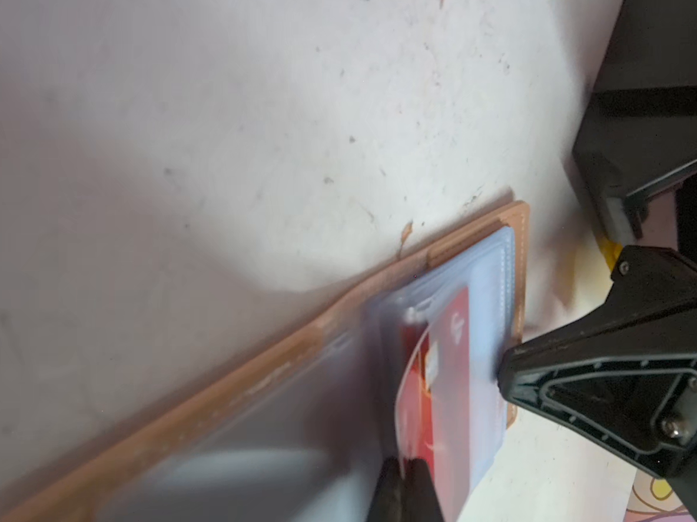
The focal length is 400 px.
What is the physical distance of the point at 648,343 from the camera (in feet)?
0.41

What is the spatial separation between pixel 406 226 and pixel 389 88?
3.4cm

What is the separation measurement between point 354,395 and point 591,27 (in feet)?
0.61

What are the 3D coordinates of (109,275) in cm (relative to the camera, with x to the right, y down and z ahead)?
(-3.6, 0.2, 6.6)

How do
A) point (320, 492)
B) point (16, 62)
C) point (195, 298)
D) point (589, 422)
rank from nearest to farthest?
point (16, 62) < point (195, 298) < point (320, 492) < point (589, 422)

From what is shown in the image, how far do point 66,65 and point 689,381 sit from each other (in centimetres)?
18.7

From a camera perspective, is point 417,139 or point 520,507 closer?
point 417,139

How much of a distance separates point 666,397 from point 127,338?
17.0 cm

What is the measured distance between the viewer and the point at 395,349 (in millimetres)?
103

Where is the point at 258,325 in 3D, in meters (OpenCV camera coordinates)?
(-0.018, 0.013, 0.086)

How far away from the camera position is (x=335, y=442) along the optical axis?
10.2 cm

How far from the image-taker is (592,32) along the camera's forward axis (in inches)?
6.69

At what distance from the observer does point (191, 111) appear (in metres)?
0.07

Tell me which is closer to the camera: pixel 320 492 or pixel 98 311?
pixel 98 311

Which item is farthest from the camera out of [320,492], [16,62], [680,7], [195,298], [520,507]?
[520,507]

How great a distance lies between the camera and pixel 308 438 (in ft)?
0.31

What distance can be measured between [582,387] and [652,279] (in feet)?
0.17

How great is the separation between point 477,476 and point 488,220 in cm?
9.3

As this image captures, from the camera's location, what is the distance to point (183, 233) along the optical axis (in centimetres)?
7.2

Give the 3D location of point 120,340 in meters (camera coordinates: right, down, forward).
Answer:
(-0.036, 0.012, 0.069)

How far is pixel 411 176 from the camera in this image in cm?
10.5

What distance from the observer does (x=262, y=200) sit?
3.14 inches

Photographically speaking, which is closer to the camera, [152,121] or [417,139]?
[152,121]
